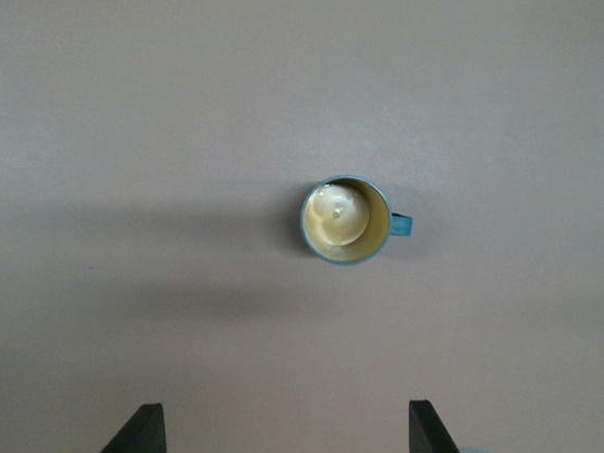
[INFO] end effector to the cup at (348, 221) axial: 0.305 m
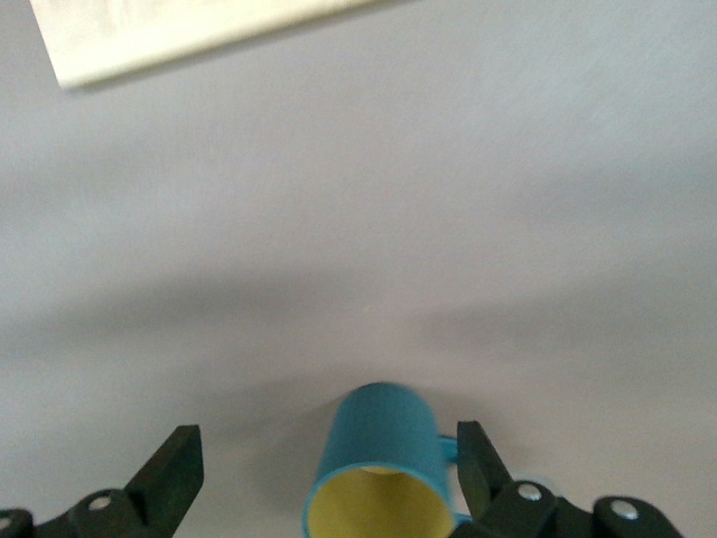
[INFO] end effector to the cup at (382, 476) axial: 0.127 m
